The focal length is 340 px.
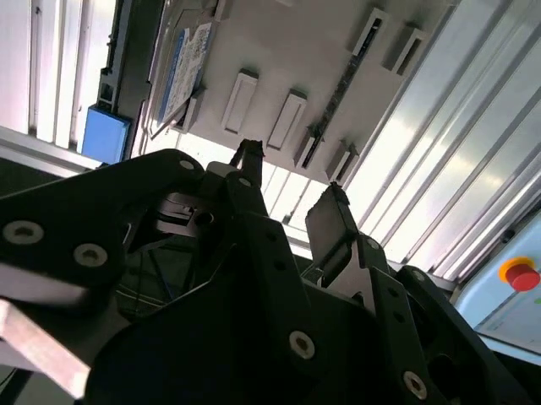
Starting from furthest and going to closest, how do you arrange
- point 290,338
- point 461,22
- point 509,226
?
point 509,226 > point 461,22 > point 290,338

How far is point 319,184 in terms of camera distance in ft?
1.187

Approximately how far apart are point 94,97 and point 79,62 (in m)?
0.032

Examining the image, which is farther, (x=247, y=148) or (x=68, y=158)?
(x=68, y=158)

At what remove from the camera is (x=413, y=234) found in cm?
39.0

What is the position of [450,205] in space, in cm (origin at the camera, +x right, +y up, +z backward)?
(20.2, -0.5, -36.9)

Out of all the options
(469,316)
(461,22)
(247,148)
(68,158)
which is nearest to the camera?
(247,148)

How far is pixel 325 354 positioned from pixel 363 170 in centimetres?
30.8

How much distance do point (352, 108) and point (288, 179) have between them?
0.098 meters

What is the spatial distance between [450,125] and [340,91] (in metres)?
0.123

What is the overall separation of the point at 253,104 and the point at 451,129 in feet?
0.640

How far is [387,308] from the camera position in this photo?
8.5 centimetres

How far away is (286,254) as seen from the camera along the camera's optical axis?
0.085 m

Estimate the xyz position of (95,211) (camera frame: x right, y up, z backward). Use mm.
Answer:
(-38, -2, -74)

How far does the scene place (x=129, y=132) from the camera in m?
0.170

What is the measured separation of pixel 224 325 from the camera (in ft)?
0.230

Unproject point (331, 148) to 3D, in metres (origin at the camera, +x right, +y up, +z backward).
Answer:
(0.062, 0.051, -0.330)

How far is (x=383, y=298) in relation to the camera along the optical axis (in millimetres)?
88

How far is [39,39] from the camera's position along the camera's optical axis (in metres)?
0.293

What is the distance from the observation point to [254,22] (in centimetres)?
27.3

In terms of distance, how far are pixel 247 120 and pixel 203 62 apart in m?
0.065

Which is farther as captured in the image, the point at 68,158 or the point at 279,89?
the point at 68,158
